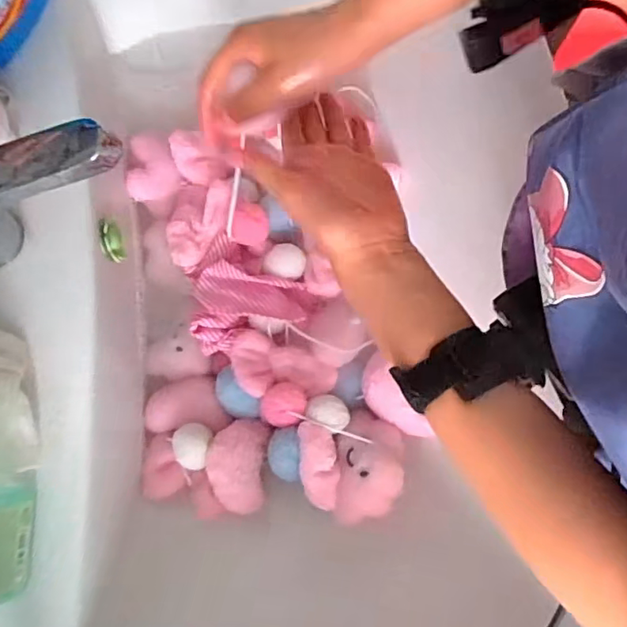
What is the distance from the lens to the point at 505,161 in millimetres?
472

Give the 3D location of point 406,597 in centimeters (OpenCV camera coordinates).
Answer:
(6.6, 20.0, 38.3)

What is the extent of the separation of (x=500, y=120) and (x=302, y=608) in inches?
16.53

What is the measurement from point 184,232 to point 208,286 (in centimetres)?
5.9

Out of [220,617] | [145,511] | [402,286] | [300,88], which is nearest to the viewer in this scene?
[402,286]

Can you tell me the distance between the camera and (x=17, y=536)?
1.167 feet

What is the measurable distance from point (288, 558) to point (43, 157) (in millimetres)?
326

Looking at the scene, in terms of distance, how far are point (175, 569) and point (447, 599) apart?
20.7cm

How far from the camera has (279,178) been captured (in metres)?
0.33

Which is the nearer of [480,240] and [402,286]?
[402,286]

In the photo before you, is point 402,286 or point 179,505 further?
point 179,505

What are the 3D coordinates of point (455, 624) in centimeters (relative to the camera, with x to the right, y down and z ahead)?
(9.6, 20.9, 36.5)

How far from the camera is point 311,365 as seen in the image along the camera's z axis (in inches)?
18.35

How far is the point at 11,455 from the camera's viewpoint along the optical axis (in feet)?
1.19

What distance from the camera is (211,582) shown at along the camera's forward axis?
41.4 centimetres

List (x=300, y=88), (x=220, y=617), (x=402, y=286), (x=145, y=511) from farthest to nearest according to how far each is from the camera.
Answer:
(x=145, y=511), (x=220, y=617), (x=300, y=88), (x=402, y=286)

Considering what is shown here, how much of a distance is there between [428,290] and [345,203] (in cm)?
7.4

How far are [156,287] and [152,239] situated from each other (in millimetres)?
46

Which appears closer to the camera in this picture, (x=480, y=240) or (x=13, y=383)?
(x=13, y=383)

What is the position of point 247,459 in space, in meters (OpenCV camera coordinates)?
(-0.054, 0.118, 0.439)

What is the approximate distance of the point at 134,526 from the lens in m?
0.45

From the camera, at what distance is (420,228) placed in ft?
1.61

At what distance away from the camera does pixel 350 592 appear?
1.287ft
